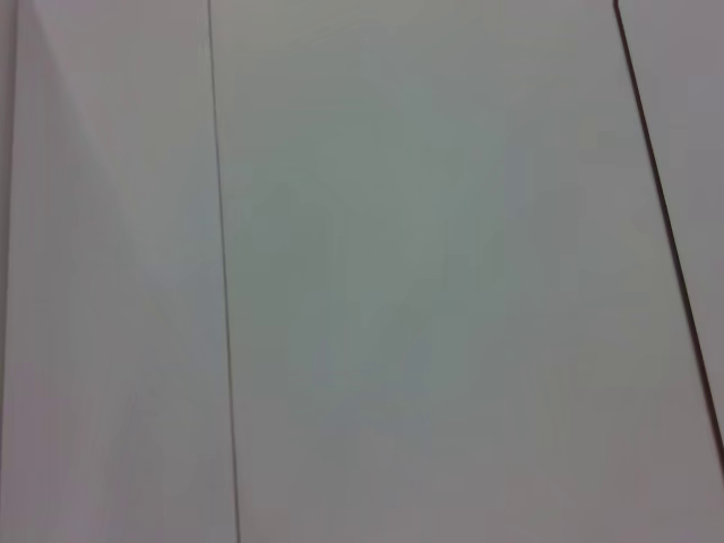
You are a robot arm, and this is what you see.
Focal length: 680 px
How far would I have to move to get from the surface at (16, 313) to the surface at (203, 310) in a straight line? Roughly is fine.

0.28 meters

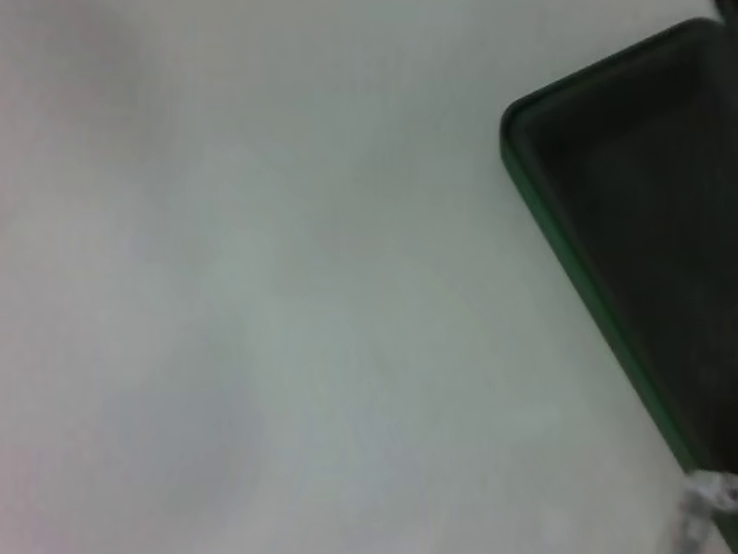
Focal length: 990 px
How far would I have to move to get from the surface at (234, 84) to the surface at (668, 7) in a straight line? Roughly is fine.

0.12 meters

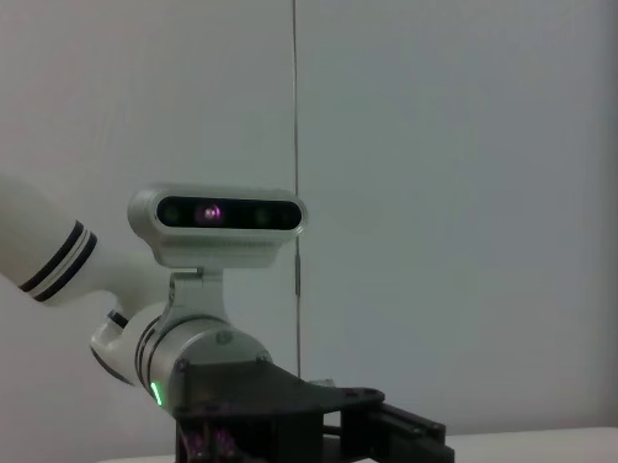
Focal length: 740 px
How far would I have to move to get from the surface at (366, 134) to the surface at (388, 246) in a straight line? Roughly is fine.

0.12 meters

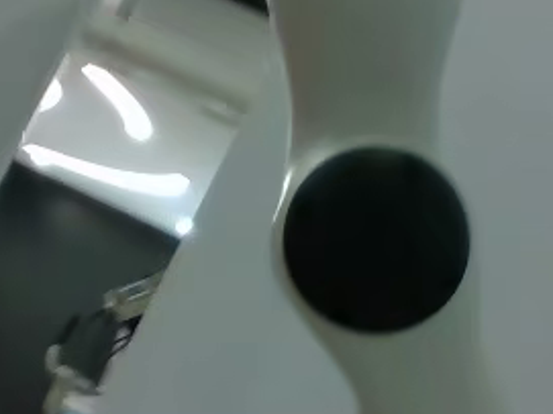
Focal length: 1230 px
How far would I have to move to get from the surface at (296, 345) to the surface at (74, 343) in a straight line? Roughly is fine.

2.06 meters

